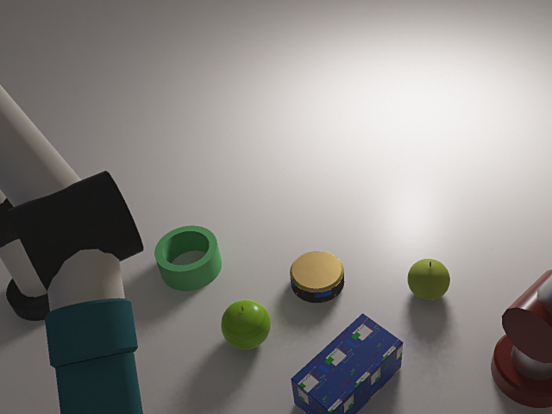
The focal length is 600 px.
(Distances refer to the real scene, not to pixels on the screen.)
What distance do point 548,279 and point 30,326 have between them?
755 millimetres

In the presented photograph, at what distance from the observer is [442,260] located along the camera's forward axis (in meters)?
0.965

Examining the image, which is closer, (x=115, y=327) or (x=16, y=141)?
(x=115, y=327)

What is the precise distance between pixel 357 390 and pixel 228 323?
206 millimetres

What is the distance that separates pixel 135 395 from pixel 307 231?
576 millimetres

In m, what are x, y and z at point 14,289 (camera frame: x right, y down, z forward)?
(-0.412, 0.130, 0.965)

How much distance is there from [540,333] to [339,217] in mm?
447

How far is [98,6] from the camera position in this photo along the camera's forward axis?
6.004 feet

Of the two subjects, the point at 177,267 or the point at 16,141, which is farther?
the point at 177,267

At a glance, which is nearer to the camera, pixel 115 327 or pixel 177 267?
pixel 115 327

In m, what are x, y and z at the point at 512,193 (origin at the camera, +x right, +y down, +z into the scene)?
(0.427, -0.024, 1.065)

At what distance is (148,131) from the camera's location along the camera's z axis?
4.320ft

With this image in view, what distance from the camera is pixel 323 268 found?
0.932 meters

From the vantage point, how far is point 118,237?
530 mm

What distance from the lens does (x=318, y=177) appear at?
115.0cm

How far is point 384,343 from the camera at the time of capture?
2.586 ft

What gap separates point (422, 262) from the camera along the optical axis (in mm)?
894
